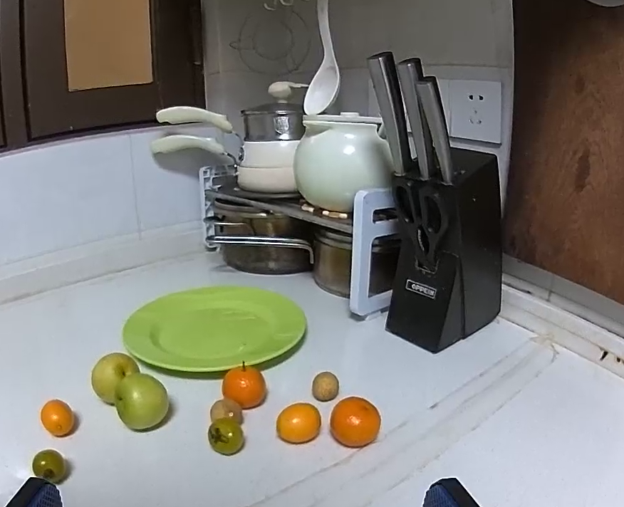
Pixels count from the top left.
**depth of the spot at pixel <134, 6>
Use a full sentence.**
Looking through the camera, the spot at pixel <134, 6> is about 73.2 cm away.

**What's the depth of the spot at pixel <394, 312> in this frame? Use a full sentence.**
In camera coordinates, the spot at pixel <394, 312> has a depth of 53.5 cm.

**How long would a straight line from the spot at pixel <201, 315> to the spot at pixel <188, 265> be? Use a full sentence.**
The spot at pixel <201, 315> and the spot at pixel <188, 265> sit about 23.5 cm from each other.

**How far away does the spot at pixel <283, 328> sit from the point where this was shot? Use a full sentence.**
Seen from the camera, the spot at pixel <283, 328> lies at a depth of 51.8 cm.

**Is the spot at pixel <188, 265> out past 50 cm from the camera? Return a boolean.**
True

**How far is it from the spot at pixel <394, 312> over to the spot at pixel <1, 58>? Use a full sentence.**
The distance from the spot at pixel <394, 312> to the spot at pixel <1, 58> is 76.4 cm.

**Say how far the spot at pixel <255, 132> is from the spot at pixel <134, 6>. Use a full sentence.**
The distance of the spot at pixel <255, 132> from the spot at pixel <134, 6> is about 39.0 cm.

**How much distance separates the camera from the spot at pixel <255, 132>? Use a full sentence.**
The z-distance from the camera to the spot at pixel <255, 132> is 71.4 cm.

